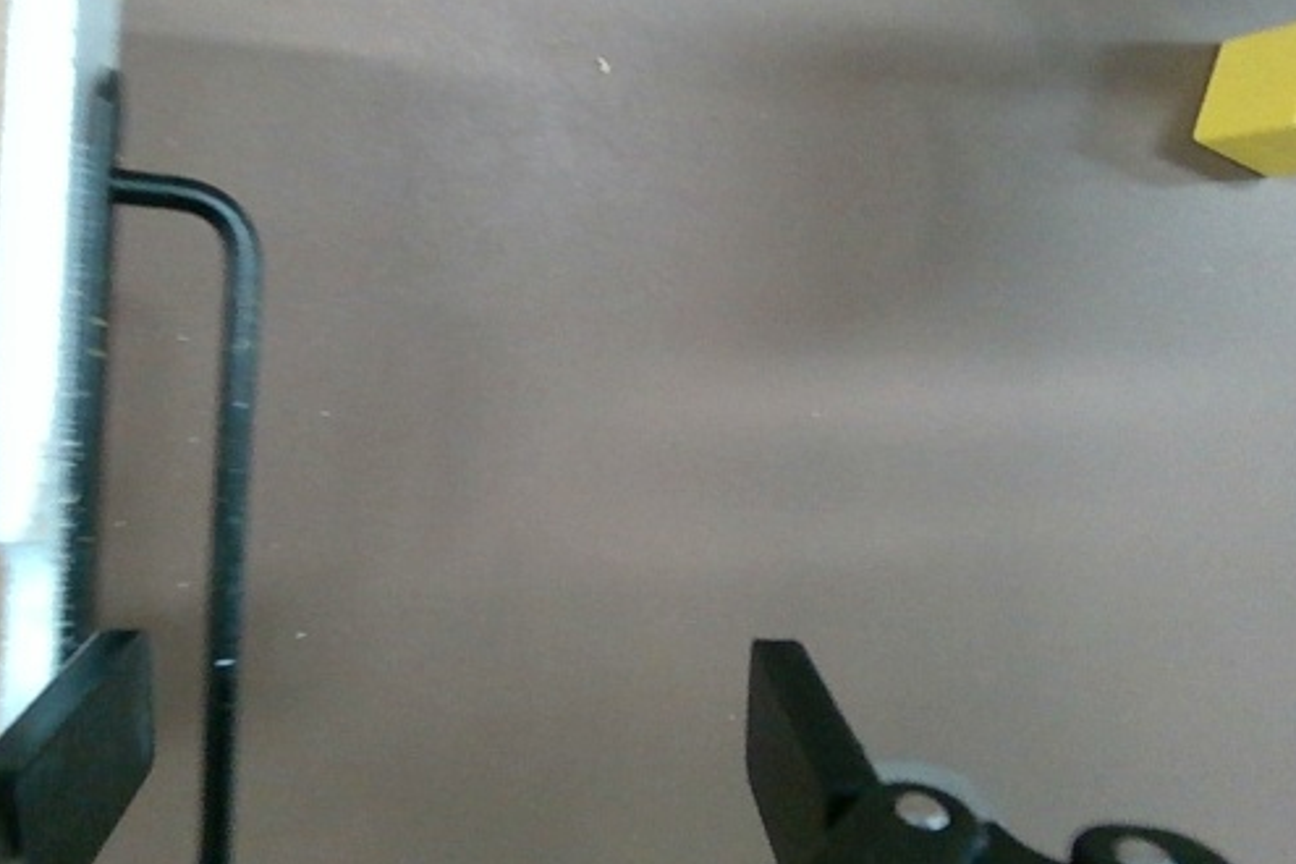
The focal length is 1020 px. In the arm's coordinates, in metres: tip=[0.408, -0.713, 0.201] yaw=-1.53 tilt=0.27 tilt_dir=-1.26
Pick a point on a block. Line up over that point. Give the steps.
Block: at (1273, 113)
Going straight down, the gripper lands at: (340, 482)
Gap right in the picture ≈ 0.383 m
Gap up in the picture ≈ 0.136 m
Picture right, in the arm's axes = (cos(yaw), sin(yaw)) = (cos(-1.53), sin(-1.53)) = (0.041, -0.999)
Picture up, in the arm's axes = (-sin(yaw), cos(yaw)) = (0.999, 0.041)
Move = gap right × picture right + gap up × picture up = 0.383 × (0.041, -0.999) + 0.136 × (0.999, 0.041) = (0.152, -0.377) m
Target = tip + move = (0.408, -0.713) + (0.152, -0.377) = (0.560, -1.090) m
Distance to move = √(0.152² + (-0.377)²) = 0.406 m
Lined up before the move (within 0.02 m)? 0.406 ≥ 0.02, so no
